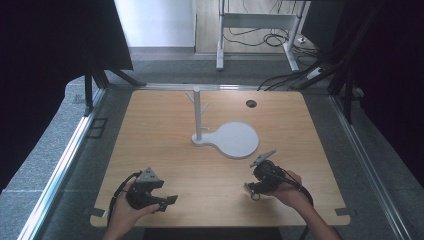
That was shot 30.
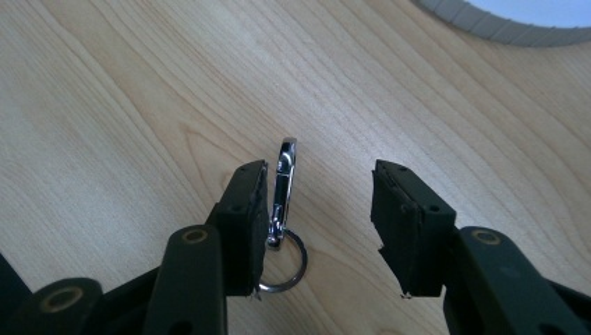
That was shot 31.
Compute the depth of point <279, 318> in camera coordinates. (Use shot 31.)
About 13.5cm.
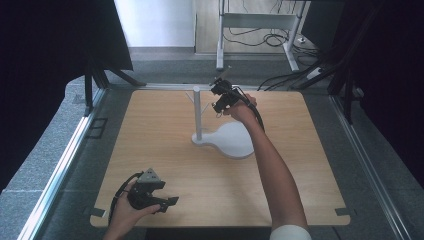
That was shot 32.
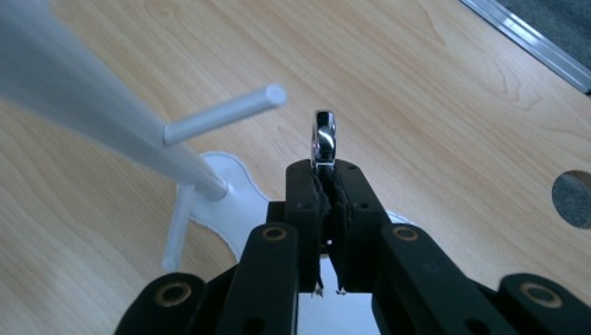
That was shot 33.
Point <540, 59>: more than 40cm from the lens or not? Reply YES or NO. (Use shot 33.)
NO.
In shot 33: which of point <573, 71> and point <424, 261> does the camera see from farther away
Point <573, 71>.
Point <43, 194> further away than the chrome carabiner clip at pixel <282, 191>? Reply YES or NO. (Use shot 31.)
YES.
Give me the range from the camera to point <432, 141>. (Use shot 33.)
About 26.1cm.
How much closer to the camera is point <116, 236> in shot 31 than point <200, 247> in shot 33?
9.9cm.
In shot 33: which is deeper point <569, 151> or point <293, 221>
Point <569, 151>.
